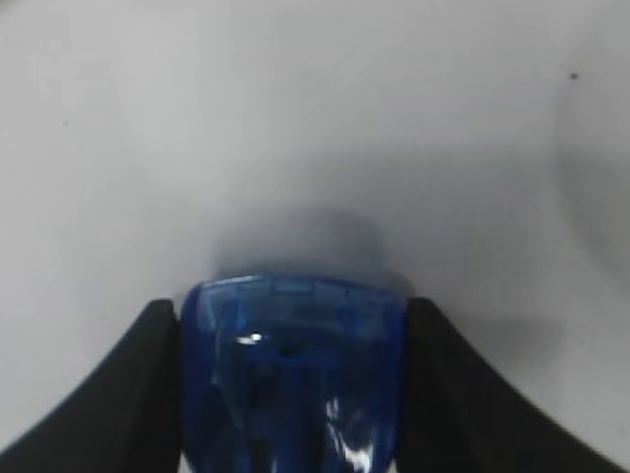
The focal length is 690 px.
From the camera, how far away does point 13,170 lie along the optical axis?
0.123 metres

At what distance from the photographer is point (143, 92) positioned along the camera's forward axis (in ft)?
0.386

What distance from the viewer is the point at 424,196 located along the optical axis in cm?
12.0

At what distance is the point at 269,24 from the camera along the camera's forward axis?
11.3cm

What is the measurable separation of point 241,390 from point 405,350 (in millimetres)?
27

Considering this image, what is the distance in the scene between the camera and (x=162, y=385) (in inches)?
3.81

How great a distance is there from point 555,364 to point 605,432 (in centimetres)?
1.5

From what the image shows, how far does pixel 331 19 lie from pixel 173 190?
0.133 feet

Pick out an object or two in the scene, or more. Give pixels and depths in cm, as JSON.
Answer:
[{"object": "pencil sharpener", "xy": [293, 400], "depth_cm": 11.3}]

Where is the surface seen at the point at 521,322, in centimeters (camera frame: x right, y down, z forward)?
(3.6, 1.5, 12.5)

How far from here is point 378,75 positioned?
0.114 m

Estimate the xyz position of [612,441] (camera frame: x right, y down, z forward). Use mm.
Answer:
(52, 36, 130)

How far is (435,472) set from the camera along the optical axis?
3.65 inches

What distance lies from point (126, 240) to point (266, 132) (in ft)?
0.107

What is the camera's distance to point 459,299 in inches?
4.90
